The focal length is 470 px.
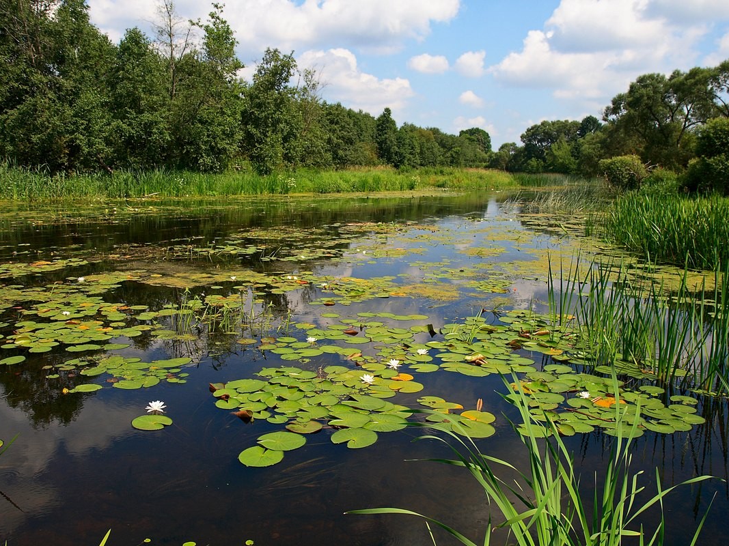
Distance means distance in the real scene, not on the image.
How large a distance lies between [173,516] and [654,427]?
215 cm

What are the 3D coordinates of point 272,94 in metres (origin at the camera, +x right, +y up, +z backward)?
(-4.27, 8.27, -21.71)

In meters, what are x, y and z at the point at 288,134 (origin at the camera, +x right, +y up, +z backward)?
(-3.79, 6.90, -23.42)

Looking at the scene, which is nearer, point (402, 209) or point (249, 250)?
point (249, 250)

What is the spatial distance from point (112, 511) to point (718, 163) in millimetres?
14220

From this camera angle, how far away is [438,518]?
66.7 inches

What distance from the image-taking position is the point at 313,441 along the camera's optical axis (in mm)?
2106

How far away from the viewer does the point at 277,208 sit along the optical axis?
45.2 ft

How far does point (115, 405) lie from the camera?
239 centimetres

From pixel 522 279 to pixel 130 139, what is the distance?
17.5 metres

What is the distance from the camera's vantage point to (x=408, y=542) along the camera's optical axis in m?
1.60

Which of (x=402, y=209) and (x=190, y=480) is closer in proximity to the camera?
(x=190, y=480)

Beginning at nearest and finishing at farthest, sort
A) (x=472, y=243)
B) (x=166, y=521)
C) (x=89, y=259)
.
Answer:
(x=166, y=521) < (x=89, y=259) < (x=472, y=243)

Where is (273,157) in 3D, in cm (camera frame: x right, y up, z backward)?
(-414, 528, -2137)

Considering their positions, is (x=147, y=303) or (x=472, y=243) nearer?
(x=147, y=303)

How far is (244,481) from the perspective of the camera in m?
1.83

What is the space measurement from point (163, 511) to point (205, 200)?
14.9 meters

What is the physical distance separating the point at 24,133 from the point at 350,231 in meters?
13.1

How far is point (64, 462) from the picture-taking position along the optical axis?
192 cm

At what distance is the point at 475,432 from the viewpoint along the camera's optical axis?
7.07ft

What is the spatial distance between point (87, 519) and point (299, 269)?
423 cm

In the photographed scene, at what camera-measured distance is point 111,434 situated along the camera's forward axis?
2.13m

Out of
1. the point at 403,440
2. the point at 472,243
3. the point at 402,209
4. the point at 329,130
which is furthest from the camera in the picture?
the point at 329,130
